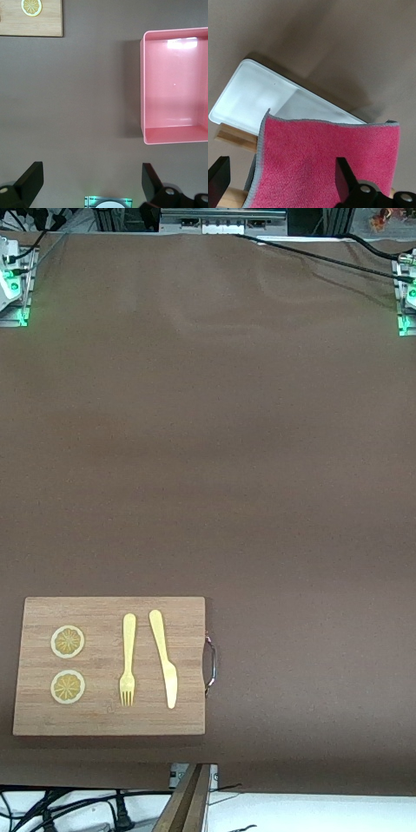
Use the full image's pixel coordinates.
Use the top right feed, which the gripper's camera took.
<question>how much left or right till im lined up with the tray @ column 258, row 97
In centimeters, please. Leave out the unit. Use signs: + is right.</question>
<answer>-3.9</answer>
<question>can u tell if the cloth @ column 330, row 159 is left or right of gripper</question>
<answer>right</answer>
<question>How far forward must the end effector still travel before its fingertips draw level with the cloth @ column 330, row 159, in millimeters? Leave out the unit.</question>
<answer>31</answer>
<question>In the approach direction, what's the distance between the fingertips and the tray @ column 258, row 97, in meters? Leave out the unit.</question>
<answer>0.103</answer>
